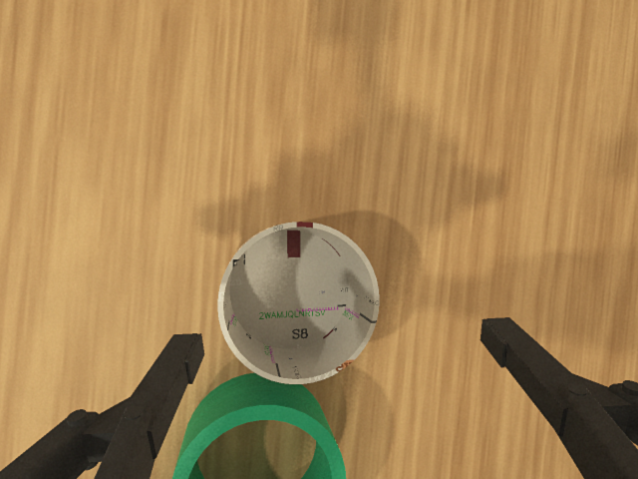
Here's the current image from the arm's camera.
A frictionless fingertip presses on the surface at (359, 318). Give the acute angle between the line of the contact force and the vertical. About 89 deg
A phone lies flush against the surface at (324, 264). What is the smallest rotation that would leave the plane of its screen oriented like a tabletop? About 0 deg
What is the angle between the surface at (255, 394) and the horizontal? About 90 deg
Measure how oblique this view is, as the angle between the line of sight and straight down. About 11 deg
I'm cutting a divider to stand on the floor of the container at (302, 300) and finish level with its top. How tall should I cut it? About 0.047m
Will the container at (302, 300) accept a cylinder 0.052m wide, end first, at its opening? Yes
